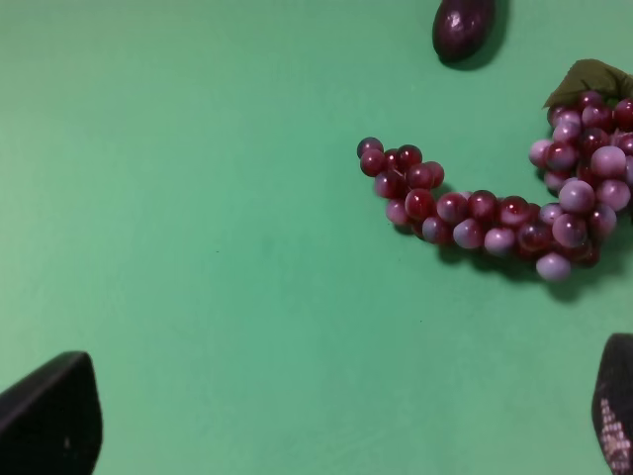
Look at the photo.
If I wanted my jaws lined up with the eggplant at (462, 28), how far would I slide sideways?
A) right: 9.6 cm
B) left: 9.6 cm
A

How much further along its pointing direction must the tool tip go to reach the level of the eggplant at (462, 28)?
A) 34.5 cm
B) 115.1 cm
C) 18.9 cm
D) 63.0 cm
A

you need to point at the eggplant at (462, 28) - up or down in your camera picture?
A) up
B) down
A

